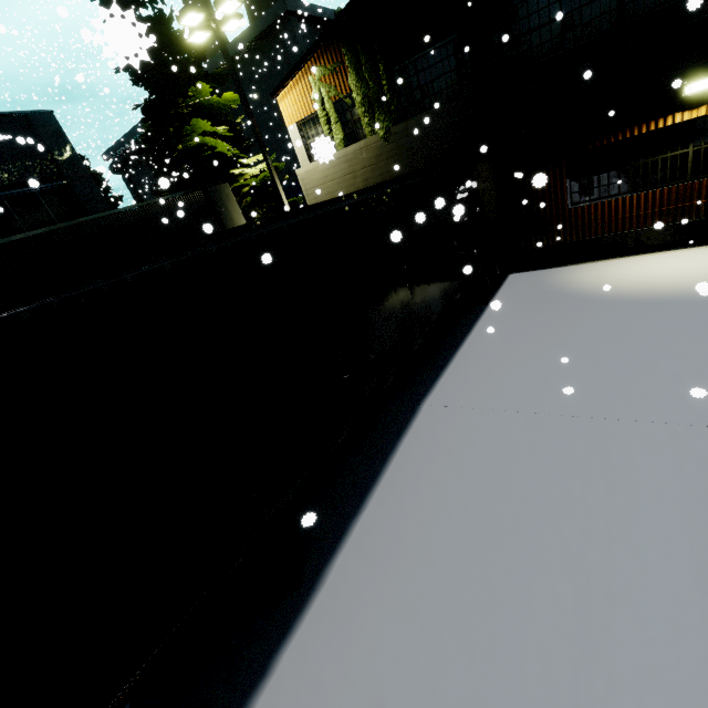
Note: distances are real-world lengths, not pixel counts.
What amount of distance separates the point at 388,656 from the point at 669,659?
7.52 ft

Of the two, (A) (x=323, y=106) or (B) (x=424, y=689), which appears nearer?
(B) (x=424, y=689)

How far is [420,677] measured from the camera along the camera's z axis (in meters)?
3.19

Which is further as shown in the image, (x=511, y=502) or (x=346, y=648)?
(x=511, y=502)

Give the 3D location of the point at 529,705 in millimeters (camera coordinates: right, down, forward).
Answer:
(1396, 2796, 2818)

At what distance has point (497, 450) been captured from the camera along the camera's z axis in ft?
16.7

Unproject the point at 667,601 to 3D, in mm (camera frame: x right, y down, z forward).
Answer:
(2736, 2157, 3088)

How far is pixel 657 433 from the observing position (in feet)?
14.8

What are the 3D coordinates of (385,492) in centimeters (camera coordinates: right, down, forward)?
(45, 200, 510)

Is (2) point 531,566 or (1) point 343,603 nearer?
(2) point 531,566

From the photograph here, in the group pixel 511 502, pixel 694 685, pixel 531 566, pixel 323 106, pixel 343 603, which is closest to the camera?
pixel 694 685

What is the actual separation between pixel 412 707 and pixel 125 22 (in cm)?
465

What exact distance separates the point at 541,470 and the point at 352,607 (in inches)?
112

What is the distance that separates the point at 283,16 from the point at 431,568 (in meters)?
34.6

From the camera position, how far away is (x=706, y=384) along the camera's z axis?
16.5ft

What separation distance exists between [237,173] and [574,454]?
14.6m

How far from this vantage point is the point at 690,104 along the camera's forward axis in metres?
8.59

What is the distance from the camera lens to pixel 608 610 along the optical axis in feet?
10.4

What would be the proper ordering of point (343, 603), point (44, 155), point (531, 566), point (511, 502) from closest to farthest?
point (531, 566), point (343, 603), point (511, 502), point (44, 155)

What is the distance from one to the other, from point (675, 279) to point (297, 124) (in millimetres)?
13314

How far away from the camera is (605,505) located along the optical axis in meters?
3.95

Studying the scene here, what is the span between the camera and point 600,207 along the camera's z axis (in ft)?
34.5

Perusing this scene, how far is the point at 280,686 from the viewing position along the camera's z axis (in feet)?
11.4
